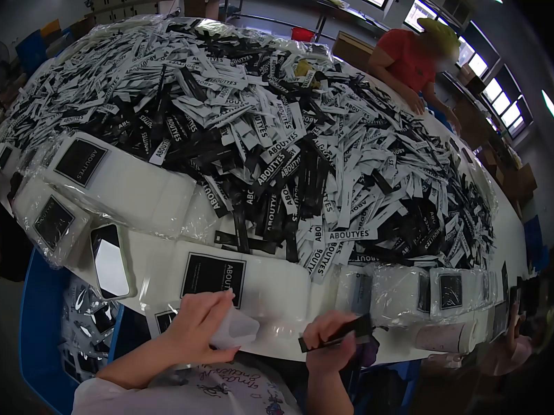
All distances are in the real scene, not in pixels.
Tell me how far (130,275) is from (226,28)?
1009mm

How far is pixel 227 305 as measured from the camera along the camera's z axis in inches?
8.96

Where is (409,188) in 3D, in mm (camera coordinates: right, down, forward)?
(318, -43, 432)

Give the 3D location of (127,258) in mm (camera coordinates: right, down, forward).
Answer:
(-286, 101, 328)

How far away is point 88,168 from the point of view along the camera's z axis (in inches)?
10.33

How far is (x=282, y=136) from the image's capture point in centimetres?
42.7

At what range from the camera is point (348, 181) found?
1.449 feet

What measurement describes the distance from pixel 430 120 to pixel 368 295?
101.5 centimetres

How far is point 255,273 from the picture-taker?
1.150 feet

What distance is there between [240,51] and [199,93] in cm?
30.5

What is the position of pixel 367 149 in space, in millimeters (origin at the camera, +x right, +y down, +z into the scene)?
(221, -138, 467)

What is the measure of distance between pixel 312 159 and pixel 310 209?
4.43 inches

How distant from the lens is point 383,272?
38.2 cm

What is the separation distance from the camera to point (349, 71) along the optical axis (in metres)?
0.725

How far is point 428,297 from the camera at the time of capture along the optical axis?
36.7cm

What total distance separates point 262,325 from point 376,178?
386 mm

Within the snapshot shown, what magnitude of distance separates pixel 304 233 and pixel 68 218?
18.78 inches

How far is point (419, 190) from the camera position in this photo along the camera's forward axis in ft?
1.407
